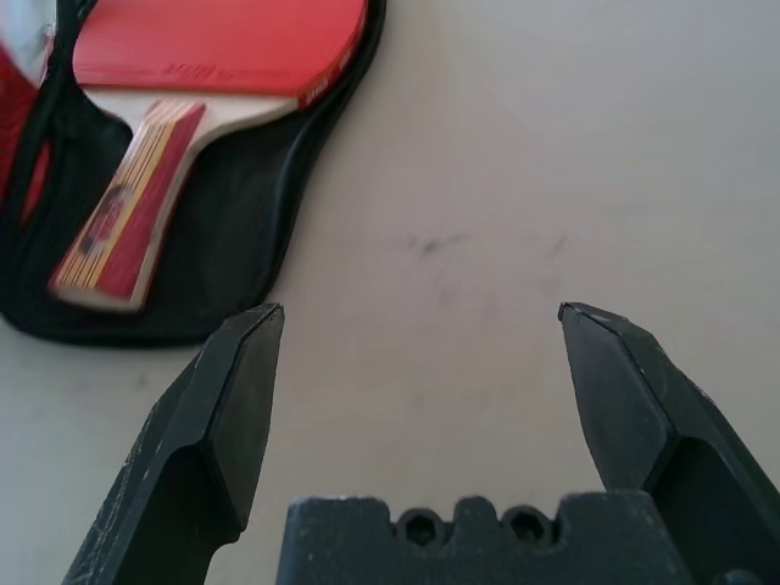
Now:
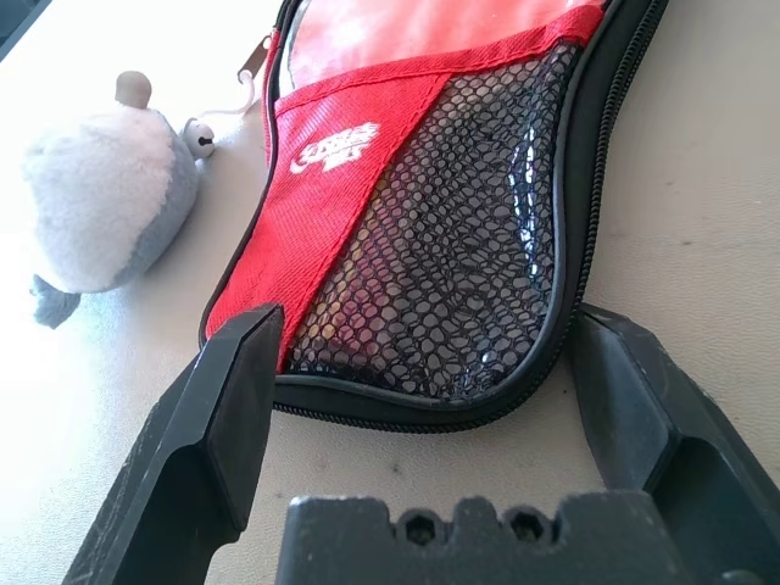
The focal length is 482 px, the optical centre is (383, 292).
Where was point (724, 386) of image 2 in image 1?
[343, 318]
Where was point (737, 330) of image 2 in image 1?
[355, 288]
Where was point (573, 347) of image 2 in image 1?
[264, 295]
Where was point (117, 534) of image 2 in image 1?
on the gripper
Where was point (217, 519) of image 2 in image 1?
on the gripper
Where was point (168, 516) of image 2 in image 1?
on the gripper
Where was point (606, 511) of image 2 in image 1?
on the gripper
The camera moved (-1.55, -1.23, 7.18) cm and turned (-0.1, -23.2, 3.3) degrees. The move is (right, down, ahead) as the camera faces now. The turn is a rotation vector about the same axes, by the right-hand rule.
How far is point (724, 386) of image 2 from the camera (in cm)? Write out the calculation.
In image 1: (343, 318)
Lens distortion: small
With the camera's turn undone = (343, 318) rotated by (0.1, 23.2, -3.3) degrees = (545, 315)
Disparity in x = 545 − 724 = -179 px
Pixels from centre = 545 − 383 = 162 px
Depth = (focal length × move right − pixels from centre × move ahead) ÷ disparity = (482 × (-1.55) − 162 × 7.18) ÷ (-179) = (-747.1 − 1163.16) ÷ (-179) = -1910.26 ÷ (-179) = 10.7 cm
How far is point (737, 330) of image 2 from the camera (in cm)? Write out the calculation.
In image 1: (355, 288)
Lens distortion: small
With the camera's turn undone = (355, 288) rotated by (0.1, 23.2, -3.3) degrees = (557, 283)
Disparity in x = 557 − 737 = -180 px
Pixels from centre = 557 − 383 = 174 px
Depth = (focal length × move right − pixels from centre × move ahead) ÷ disparity = (482 × (-1.55) − 174 × 7.18) ÷ (-180) = (-747.1 − 1249.32) ÷ (-180) = -1996.42 ÷ (-180) = 11.1 cm
